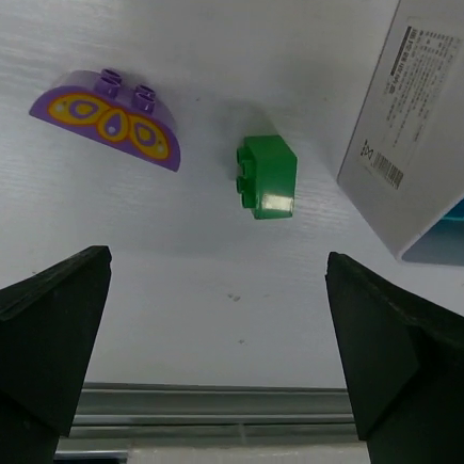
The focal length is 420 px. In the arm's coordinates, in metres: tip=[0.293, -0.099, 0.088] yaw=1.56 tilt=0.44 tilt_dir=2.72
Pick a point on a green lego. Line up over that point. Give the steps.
Green lego: at (267, 181)
Spot straight below the gripper: (193, 173)
Offset right in the image ≈ 0.031 m
Offset up in the image ≈ 0.006 m
Image right, in the arm's axes = (cos(yaw), sin(yaw)) = (cos(1.56), sin(1.56)) = (0.011, 1.000)
Image up, in the arm's axes = (-sin(yaw), cos(yaw)) = (-1.000, 0.011)
Move = offset right · image right + offset up · image up = 0.031 · (0.011, 1.000) + 0.006 · (-1.000, 0.011) = (-0.006, 0.031) m
Target = tip + move = (0.293, -0.099) + (-0.006, 0.031) = (0.287, -0.068) m
Distance to move = √((-0.006)² + 0.031²) = 0.032 m
Lined up to begin with (within 0.02 m)? 0.032 ≥ 0.02, so no
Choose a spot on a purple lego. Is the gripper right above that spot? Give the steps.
Purple lego: at (91, 104)
Spot straight below the gripper: (193, 173)
Offset right in the image ≈ -0.042 m
Offset up in the image ≈ 0.045 m
Image right, in the arm's axes = (cos(yaw), sin(yaw)) = (cos(1.56), sin(1.56)) = (0.011, 1.000)
Image up, in the arm's axes = (-sin(yaw), cos(yaw)) = (-1.000, 0.011)
Move = offset right · image right + offset up · image up = -0.042 · (0.011, 1.000) + 0.045 · (-1.000, 0.011) = (-0.045, -0.042) m
Target = tip + move = (0.293, -0.099) + (-0.045, -0.042) = (0.248, -0.141) m
Distance to move = √((-0.045)² + (-0.042)²) = 0.062 m
Lined up (within 0.02 m)? 0.062 ≥ 0.02, so no
